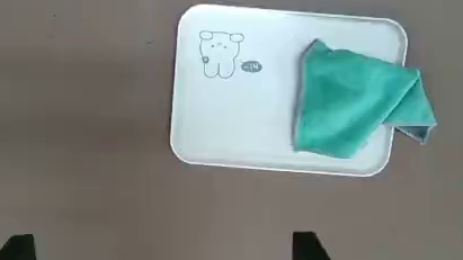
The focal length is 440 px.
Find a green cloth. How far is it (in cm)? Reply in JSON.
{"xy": [352, 92], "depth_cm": 55.8}
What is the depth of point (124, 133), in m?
0.609
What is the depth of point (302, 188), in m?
0.618
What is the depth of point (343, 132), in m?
0.582
